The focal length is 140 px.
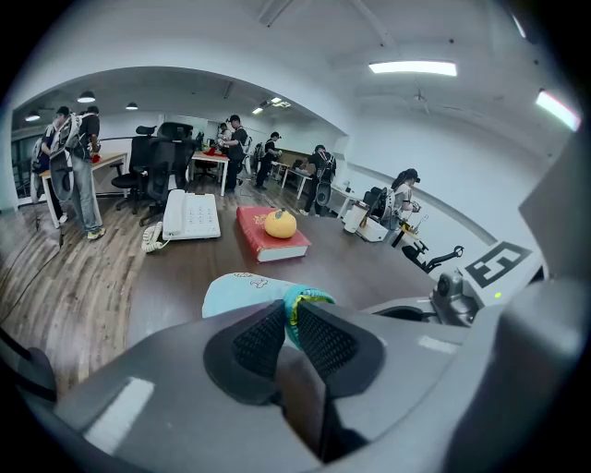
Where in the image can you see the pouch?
(241, 292)

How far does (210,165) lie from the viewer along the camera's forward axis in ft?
10.20

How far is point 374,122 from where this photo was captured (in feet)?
7.97

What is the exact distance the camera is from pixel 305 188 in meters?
4.54

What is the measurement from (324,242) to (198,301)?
493mm

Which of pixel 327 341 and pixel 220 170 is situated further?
pixel 220 170

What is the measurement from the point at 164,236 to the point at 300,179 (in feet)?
15.40

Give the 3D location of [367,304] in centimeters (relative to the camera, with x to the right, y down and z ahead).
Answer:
(21.5, 20.0, 33.6)

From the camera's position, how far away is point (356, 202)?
706mm

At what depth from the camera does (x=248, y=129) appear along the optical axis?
474.4 cm

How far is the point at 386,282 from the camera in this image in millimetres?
453

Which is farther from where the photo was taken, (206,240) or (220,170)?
(220,170)

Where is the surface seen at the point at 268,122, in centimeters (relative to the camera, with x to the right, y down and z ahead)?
(-97.5, -466.7, 486.3)

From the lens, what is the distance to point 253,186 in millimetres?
3888

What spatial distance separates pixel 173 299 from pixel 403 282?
0.76 m

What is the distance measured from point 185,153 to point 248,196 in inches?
75.99

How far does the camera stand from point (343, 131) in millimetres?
2832

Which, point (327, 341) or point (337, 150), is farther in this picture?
point (337, 150)
